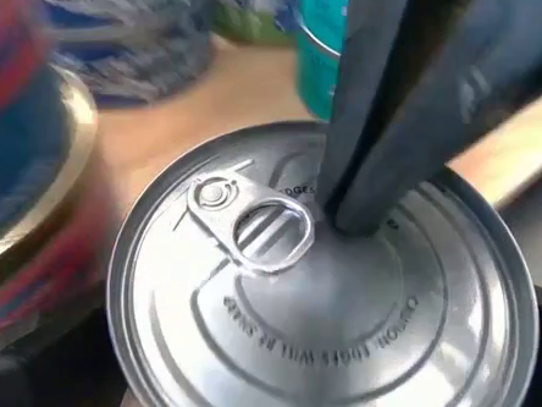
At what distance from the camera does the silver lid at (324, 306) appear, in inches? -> 3.1 inches
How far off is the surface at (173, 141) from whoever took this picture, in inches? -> 6.0 inches
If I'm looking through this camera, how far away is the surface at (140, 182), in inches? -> 5.4 inches
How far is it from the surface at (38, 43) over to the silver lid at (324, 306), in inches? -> 3.0 inches
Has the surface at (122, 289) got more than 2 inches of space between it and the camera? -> Yep
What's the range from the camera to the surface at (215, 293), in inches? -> 3.1 inches
